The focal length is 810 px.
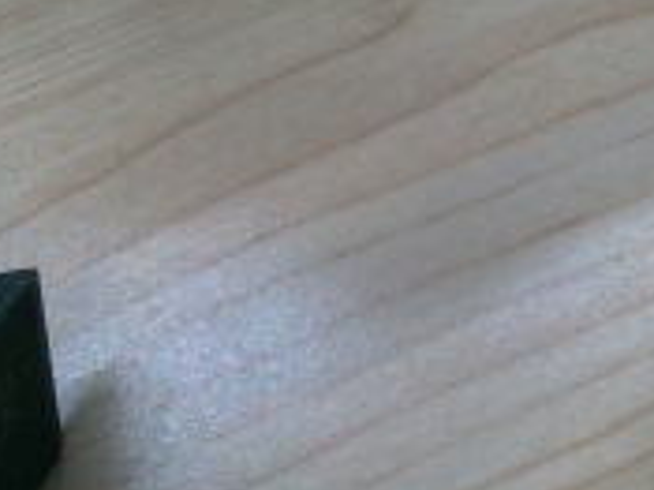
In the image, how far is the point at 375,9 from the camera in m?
0.126

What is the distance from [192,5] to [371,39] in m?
0.029

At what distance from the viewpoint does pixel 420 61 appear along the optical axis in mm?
121

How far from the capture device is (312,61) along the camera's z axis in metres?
0.122

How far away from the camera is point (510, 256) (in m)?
0.106

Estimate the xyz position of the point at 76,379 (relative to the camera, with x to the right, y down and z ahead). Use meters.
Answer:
(-0.030, 0.016, 0.099)

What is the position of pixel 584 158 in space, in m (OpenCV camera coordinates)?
(0.036, -0.012, 0.113)

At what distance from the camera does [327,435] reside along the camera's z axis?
0.095 meters

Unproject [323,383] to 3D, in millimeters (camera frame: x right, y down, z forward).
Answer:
(0, 17, 98)

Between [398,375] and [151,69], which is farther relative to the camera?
[151,69]

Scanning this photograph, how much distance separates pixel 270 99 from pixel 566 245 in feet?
0.153

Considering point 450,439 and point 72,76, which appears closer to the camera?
point 450,439

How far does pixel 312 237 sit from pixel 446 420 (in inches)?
1.17

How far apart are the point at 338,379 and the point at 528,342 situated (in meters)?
0.024

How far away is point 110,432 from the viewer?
3.79 inches

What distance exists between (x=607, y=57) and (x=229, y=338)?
0.070m

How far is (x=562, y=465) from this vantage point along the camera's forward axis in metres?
0.093

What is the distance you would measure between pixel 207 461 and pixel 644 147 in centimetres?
7.3

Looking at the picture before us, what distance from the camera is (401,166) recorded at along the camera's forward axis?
0.370ft

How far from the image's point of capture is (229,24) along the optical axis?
0.125m

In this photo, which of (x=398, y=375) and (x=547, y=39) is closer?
(x=398, y=375)
